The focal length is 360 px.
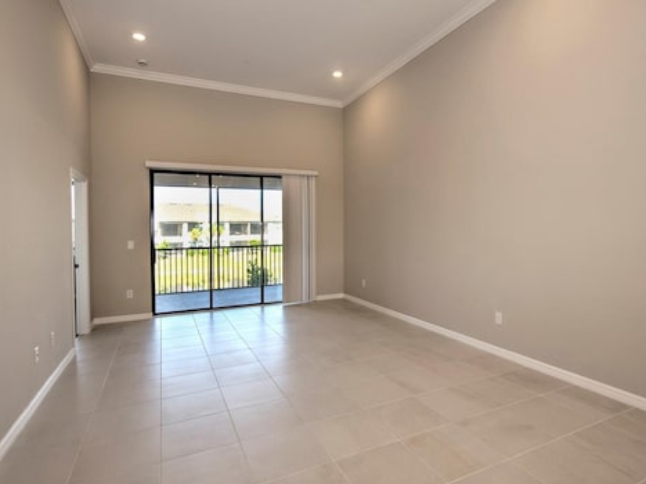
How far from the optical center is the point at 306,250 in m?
6.26

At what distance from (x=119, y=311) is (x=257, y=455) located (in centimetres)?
398

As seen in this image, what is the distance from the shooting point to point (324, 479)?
195cm

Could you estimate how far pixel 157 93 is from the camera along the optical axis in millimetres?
5348

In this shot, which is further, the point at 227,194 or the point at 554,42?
the point at 227,194

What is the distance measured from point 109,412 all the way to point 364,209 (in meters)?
4.24

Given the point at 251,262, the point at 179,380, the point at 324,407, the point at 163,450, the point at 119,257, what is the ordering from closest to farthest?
the point at 163,450
the point at 324,407
the point at 179,380
the point at 119,257
the point at 251,262

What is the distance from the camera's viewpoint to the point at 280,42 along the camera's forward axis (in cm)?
434

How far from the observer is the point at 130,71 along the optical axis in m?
5.14

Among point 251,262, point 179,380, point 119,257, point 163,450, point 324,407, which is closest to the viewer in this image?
point 163,450

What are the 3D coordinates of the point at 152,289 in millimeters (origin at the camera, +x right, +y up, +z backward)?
(-2479, -689, -5479)

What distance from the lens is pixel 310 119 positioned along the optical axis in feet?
20.6

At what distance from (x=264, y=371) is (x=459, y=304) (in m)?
2.20

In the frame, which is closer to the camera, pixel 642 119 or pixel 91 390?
pixel 642 119

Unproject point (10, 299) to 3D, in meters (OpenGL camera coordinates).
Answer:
(-1.99, -0.36, -2.43)

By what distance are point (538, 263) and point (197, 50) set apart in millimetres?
4565

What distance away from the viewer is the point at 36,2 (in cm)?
285

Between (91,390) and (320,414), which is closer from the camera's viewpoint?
(320,414)

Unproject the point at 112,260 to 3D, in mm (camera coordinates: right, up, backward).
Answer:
(-2923, -251, -5230)

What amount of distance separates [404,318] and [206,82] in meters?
4.56

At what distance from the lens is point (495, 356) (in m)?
3.60

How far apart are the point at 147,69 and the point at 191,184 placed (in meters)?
1.69

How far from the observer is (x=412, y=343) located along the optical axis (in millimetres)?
4079
